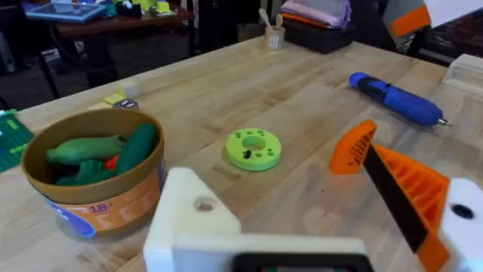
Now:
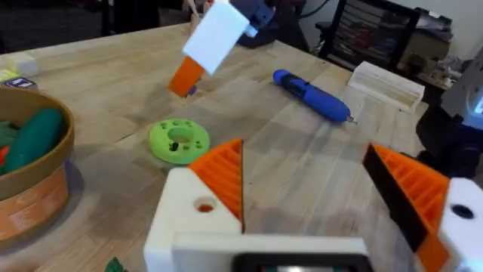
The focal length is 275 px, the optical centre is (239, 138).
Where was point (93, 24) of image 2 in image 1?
[182, 46]
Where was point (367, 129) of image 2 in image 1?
[466, 133]
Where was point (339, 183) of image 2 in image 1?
hidden
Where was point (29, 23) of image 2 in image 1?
[134, 51]
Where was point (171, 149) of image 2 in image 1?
[245, 156]
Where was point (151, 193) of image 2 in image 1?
[227, 197]
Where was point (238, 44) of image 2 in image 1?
[311, 50]
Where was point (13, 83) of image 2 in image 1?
[122, 104]
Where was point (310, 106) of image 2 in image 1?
[393, 110]
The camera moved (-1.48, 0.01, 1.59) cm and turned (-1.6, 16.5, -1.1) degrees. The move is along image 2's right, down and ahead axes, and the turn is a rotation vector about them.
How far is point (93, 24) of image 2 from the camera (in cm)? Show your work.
Match in image 1: (182, 46)
Lens distortion: small
With the camera's turn undone = (182, 46) rotated by (1.6, -16.5, 1.1) degrees = (93, 25)
Disparity in y = 25 - 24 = 1 px, too small to triangulate
Depth ≈ 289.5 cm
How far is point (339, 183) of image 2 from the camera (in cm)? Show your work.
Match in image 1: hidden, so can't triangulate
Depth ≈ 43.8 cm
